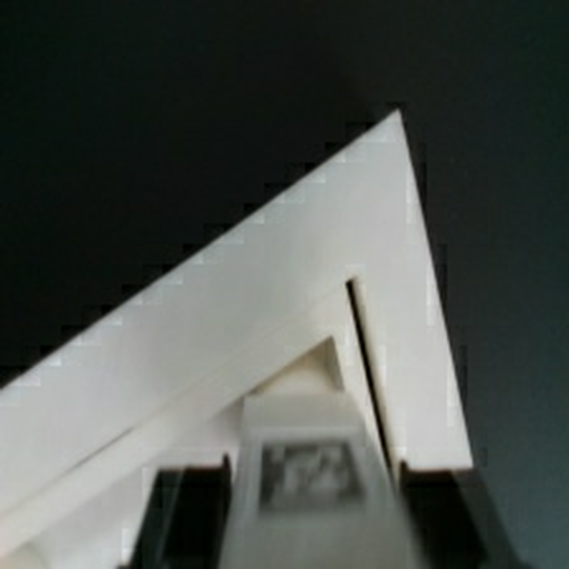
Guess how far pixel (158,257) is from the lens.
5.7 in.
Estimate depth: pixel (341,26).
5.4 in.
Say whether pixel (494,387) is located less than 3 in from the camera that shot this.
No.
